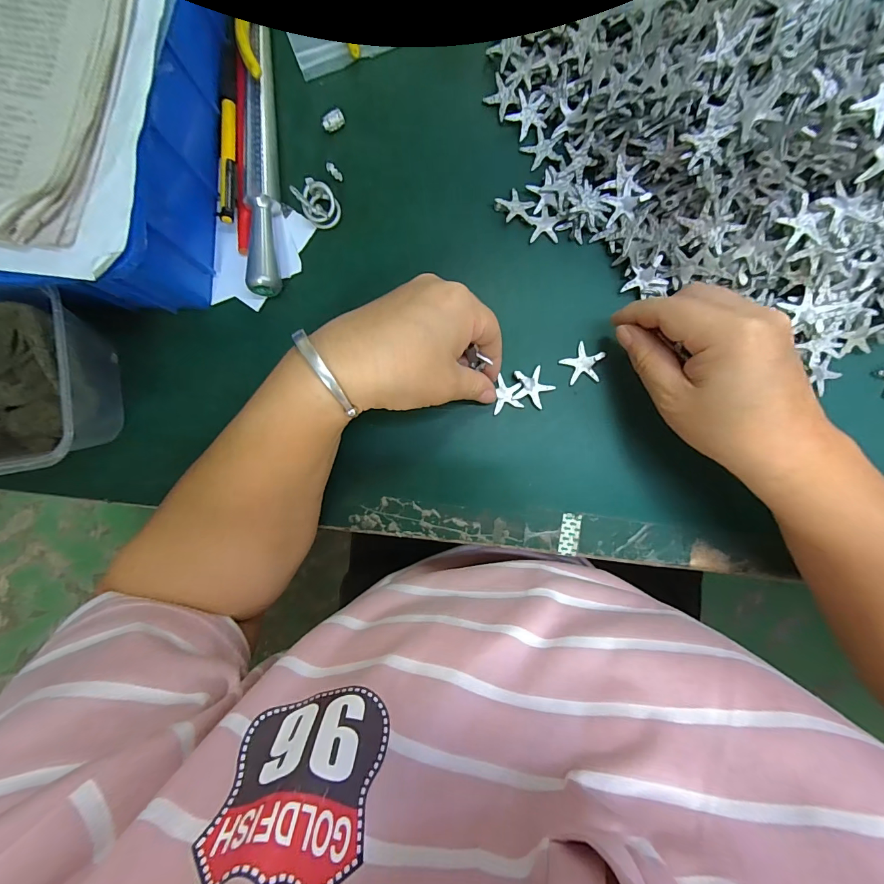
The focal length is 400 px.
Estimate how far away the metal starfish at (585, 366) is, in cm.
27.0
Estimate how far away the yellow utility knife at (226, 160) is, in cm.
26.6
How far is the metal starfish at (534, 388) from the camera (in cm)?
27.0
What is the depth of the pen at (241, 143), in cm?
27.1
